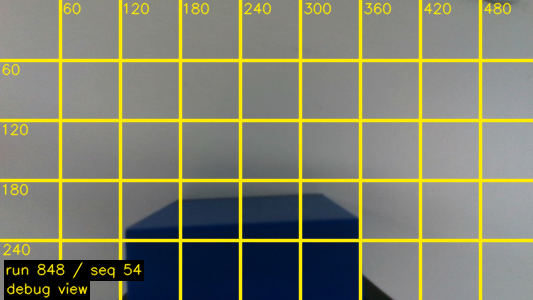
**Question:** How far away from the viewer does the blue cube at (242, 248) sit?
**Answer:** 0.103m, roughly.

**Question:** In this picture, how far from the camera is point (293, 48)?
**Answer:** 0.138m, roughly.

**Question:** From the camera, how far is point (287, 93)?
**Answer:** I'd say 0.138m.

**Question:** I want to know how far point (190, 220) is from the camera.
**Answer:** 0.112m or so.

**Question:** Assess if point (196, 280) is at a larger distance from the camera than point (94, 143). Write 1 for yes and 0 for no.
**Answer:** 0

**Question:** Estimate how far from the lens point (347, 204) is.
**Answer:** The depth is 0.144m.

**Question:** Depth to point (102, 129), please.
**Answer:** It's roughly 0.146m from the lens.

